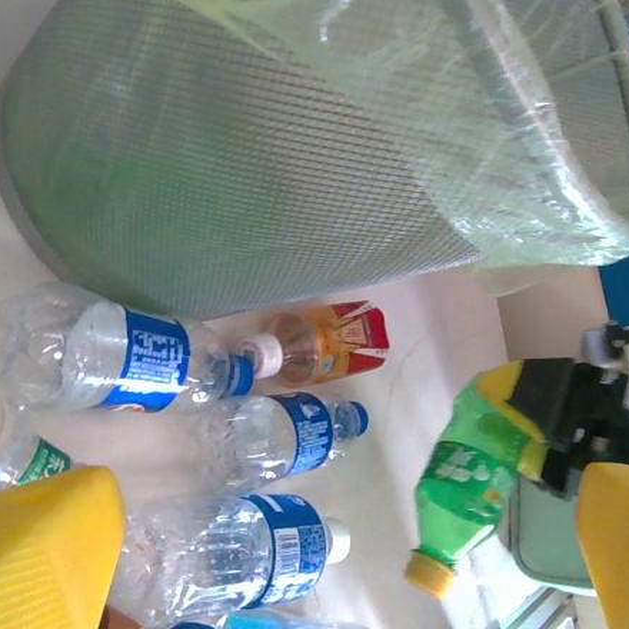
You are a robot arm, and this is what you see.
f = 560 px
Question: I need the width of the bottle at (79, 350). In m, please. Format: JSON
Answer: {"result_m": 0.05}

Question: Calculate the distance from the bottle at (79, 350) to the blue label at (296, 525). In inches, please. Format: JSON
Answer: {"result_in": 7}

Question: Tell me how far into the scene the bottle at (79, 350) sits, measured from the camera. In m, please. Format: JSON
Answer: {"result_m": 0.26}

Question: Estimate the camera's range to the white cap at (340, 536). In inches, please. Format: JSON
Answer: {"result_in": 15}

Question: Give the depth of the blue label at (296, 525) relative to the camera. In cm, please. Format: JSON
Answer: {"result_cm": 34}

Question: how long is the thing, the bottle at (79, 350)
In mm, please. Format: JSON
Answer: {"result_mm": 120}

